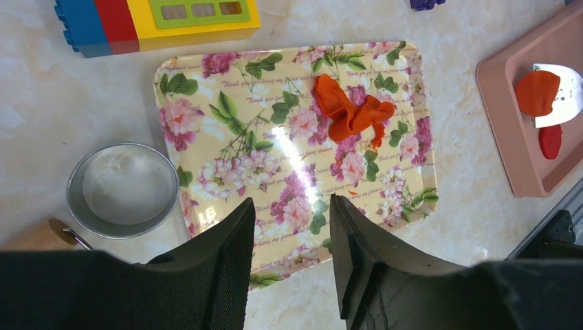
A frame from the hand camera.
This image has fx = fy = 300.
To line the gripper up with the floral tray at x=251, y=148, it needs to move 4.2 centimetres left.
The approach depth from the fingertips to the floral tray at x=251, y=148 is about 11.0 centimetres.
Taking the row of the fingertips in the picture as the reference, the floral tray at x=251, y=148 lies above it.
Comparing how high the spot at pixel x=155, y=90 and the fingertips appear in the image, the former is higher.
